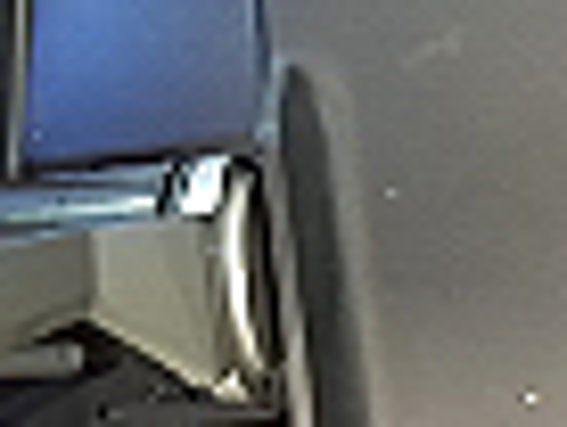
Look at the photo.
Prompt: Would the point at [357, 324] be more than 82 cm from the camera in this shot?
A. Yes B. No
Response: B. No

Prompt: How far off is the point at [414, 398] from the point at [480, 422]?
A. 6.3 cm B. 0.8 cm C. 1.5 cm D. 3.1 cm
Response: D. 3.1 cm

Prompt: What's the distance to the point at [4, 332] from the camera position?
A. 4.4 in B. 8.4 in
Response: B. 8.4 in

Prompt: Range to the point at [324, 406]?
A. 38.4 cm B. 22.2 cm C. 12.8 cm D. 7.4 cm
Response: A. 38.4 cm

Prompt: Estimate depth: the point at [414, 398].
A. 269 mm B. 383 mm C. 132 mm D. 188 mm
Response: B. 383 mm

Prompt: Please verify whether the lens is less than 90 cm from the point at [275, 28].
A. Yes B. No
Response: A. Yes

